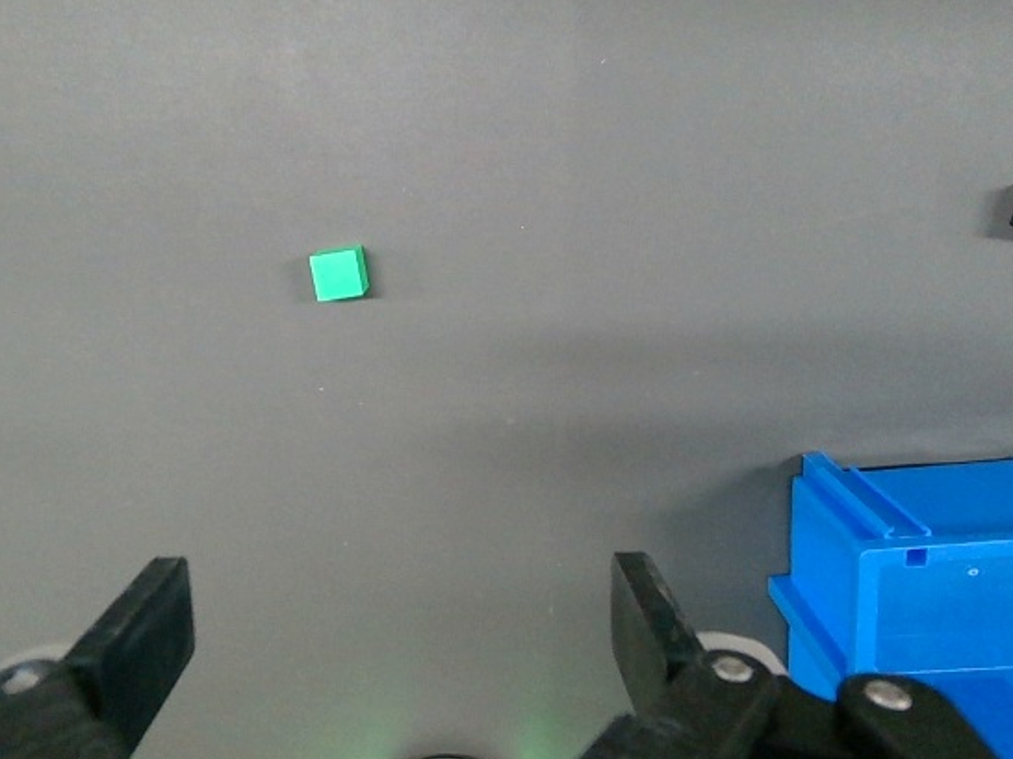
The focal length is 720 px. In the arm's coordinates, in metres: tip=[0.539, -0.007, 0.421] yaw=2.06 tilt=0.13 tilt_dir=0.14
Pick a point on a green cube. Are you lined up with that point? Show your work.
Green cube: pixel (338, 268)
Going straight down, the gripper lands at: (459, 297)
Error right in the picture ≈ -0.092 m
Error up in the picture ≈ 0.029 m
Picture right, in the arm's axes = (cos(yaw), sin(yaw)) = (cos(2.06), sin(2.06)) = (-0.470, 0.883)
Picture up, in the arm's axes = (-sin(yaw), cos(yaw)) = (-0.883, -0.470)
Move = error right * picture right + error up * picture up = -0.092 * (-0.470, 0.883) + 0.029 * (-0.883, -0.470) = (0.018, -0.095) m
New position = tip + move = (0.539, -0.007) + (0.018, -0.095) = (0.557, -0.102) m
Distance to move = sqrt(0.018^2 + (-0.095)^2) = 0.097 m
Lined up (within 0.02 m)? 0.097 >= 0.02, so no
